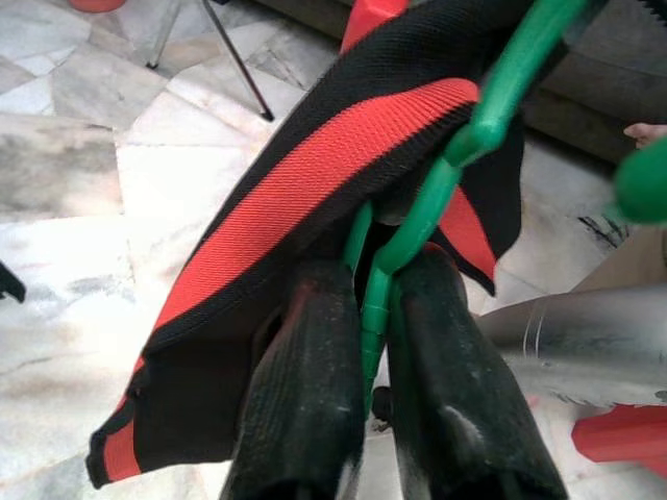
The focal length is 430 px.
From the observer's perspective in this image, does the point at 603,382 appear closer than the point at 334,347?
No

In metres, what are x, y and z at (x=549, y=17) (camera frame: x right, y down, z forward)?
(0.032, -0.036, 0.064)

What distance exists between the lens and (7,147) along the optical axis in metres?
1.033

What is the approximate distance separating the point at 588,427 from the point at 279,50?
1356mm

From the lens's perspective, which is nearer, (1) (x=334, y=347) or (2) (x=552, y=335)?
(1) (x=334, y=347)

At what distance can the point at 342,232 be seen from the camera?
92 mm

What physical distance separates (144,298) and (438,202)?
93.4cm

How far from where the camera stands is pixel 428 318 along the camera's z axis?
6.8cm

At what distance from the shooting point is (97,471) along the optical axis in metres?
0.174

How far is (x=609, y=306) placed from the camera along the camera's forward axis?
0.347 meters

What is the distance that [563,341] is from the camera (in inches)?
14.40

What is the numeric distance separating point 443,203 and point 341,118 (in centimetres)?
2.7

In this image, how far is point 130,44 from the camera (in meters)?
1.257

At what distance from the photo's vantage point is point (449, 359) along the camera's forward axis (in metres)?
0.061

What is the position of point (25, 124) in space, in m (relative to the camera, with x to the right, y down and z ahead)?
(-0.798, -0.328, 1.070)

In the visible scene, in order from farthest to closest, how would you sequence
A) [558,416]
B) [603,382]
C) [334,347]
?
1. [558,416]
2. [603,382]
3. [334,347]

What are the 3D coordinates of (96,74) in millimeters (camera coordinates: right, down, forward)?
(-681, -503, 1180)

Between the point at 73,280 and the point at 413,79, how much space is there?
100.6 centimetres

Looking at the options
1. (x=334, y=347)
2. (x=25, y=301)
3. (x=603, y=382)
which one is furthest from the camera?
(x=25, y=301)

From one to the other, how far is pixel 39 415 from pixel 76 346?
0.433ft

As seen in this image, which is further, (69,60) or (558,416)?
(69,60)

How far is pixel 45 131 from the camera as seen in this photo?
1.066 m

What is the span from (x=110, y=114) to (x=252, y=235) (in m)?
1.233
